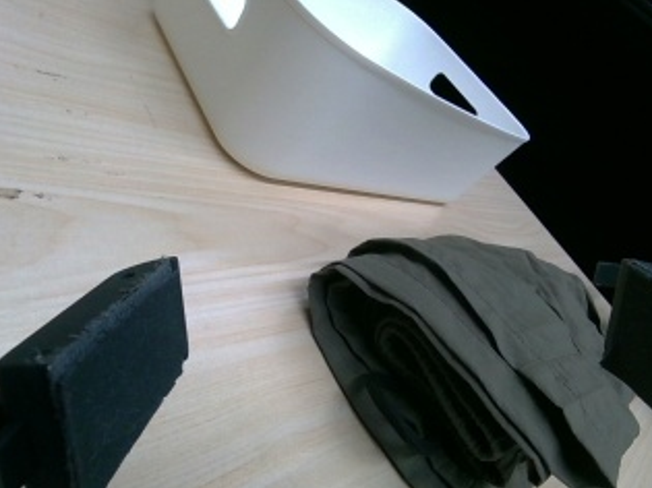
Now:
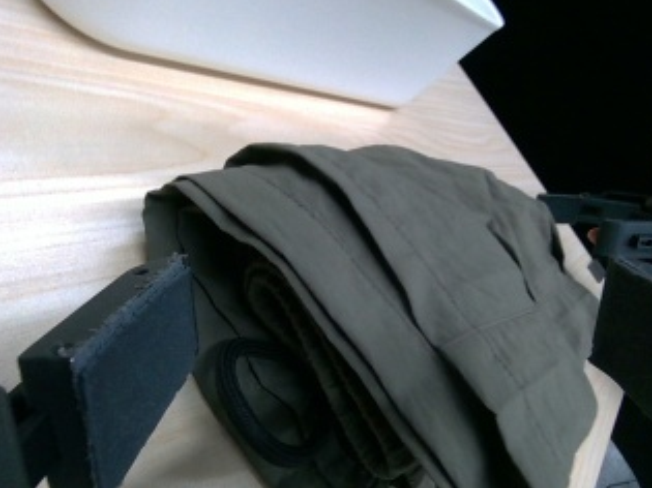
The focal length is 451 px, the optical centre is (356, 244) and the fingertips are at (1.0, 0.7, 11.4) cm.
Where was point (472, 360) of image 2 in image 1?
[542, 378]
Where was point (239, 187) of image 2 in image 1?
[374, 268]
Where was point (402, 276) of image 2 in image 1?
[487, 323]
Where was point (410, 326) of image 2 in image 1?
[497, 356]
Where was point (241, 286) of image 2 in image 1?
[371, 336]
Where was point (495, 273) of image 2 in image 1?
[548, 324]
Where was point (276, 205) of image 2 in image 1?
[400, 279]
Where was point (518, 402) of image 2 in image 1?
[576, 405]
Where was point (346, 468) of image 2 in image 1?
[452, 469]
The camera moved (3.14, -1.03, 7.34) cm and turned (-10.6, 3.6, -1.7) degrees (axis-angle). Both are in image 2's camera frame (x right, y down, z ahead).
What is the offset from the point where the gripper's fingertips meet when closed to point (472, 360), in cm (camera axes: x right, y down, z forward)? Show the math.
Same point in image 1: (542, 378)
Lens distortion: small
Without the rotation = (542, 378) rotated by (10.6, -3.6, 1.7) degrees = (501, 294)
Disparity in y = 294 - 360 = -66 px
Pixels from centre = 294 - 244 = 50 px
Depth = (focal length * move down - pixels from centre * move ahead) / disparity = (451 * (-1.03) - 50 * 7.34) / (-66) = (-464.53 - 367) / (-66) = -831.53 / (-66) = 12.6 cm
Right of the camera = (x - centre x) * depth / focal length = (472 - 356) * 12.6 / 451 = 3.2 cm
Down from the camera = (y - centre y) * depth / focal length = (360 - 244) * 12.6 / 451 = 3.2 cm
Offset = (right, down, depth) - fingertips = (3.2, 3.2, 12.6) - (1.0, 0.7, 11.4) = (2.2, 2.5, 1.2) cm
If I closed now, would that point be between the fingertips? no
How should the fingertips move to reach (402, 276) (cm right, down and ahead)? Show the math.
Same point in image 1: (487, 323)
Lens distortion: small
Without the rotation = (487, 323) rotated by (10.6, -3.6, 1.7) degrees = (454, 241)
Disparity in x = 454 - 402 = 52 px
Pixels from centre = 454 - 356 = 98 px
Depth = (focal length * move right - pixels from centre * move ahead) / disparity = (451 * 3.14 - 98 * 7.34) / 52 = (1416.14 - 719.32) / 52 = 696.82 / 52 = 13.4 cm
Right of the camera = (x - centre x) * depth / focal length = (402 - 356) * 13.4 / 451 = 1.4 cm
Down from the camera = (y - centre y) * depth / focal length = (276 - 244) * 13.4 / 451 = 1.0 cm
Offset = (right, down, depth) - fingertips = (1.4, 1.0, 13.4) - (1.0, 0.7, 11.4) = (0.4, 0.3, 2.0) cm
If I closed now, would that point be between the fingertips? no
